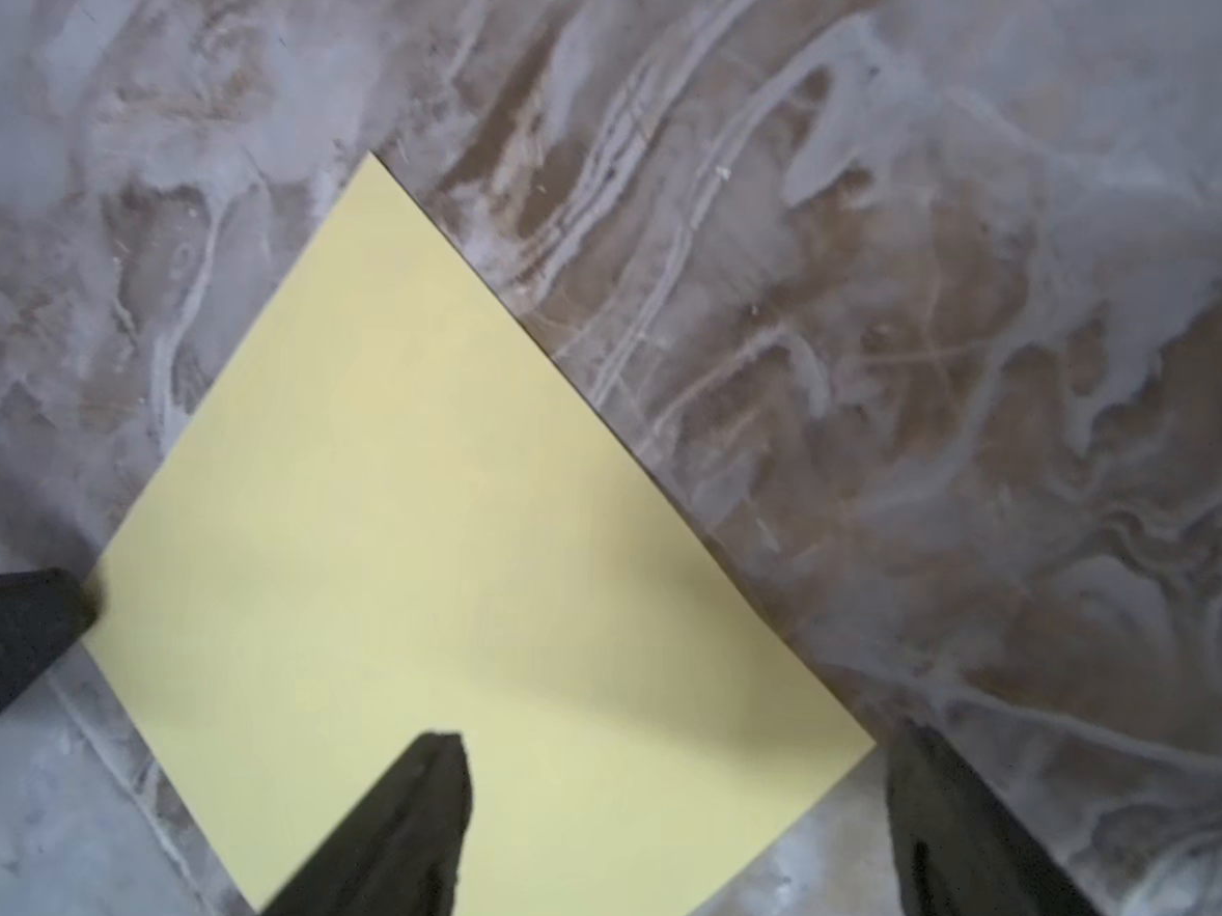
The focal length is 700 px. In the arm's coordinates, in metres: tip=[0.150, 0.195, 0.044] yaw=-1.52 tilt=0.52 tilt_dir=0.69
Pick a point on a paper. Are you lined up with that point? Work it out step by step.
Paper: at (399, 551)
Going straight down, the gripper lands at: (745, 657)
Gap right in the image ≈ -0.075 m
Gap up in the image ≈ 0.011 m
Image right, in the arm's axes = (cos(yaw), sin(yaw)) = (cos(-1.52), sin(-1.52)) = (0.051, -0.999)
Image up, in the arm's axes = (-sin(yaw), cos(yaw)) = (0.999, 0.051)
Move = gap right × image right + gap up × image up = -0.075 × (0.051, -0.999) + 0.011 × (0.999, 0.051) = (0.007, 0.075) m
New position = tip + move = (0.150, 0.195) + (0.007, 0.075) = (0.157, 0.270) m
Length of the move = √(0.007² + 0.075²) = 0.075 m
Lined up (within 0.02 m)? 0.075 ≥ 0.02, so no
